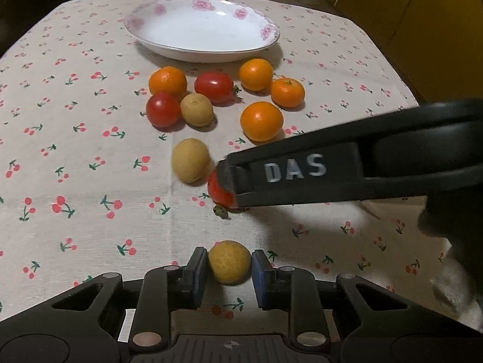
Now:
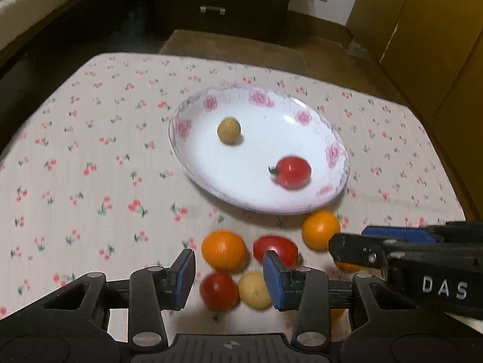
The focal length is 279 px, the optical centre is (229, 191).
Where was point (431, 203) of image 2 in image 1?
[372, 77]
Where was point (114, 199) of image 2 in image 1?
[80, 74]
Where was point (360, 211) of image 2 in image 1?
[297, 73]
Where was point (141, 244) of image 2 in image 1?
[100, 96]
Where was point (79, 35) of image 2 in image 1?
out of view
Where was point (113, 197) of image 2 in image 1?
[78, 73]
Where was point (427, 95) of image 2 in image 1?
[381, 27]
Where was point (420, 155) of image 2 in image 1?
[360, 47]
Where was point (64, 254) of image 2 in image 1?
[35, 114]
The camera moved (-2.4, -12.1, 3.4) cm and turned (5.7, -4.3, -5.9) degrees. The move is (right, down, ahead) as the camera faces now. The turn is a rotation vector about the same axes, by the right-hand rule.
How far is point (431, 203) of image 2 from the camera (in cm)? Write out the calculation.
Match in image 1: (372, 77)
Lens distortion: too large to triangulate
Depth by eye: about 29.9 cm
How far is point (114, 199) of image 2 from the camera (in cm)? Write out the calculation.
Match in image 1: (80, 74)
Lens distortion: too large to triangulate
Depth by eye: about 23.8 cm
